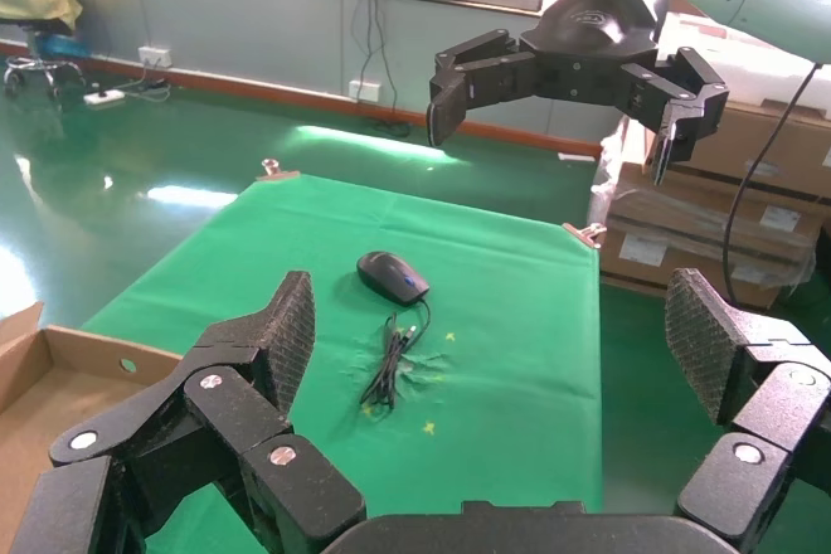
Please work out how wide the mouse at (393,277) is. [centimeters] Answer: 5.5 cm
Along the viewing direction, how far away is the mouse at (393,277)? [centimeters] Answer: 71.3 cm
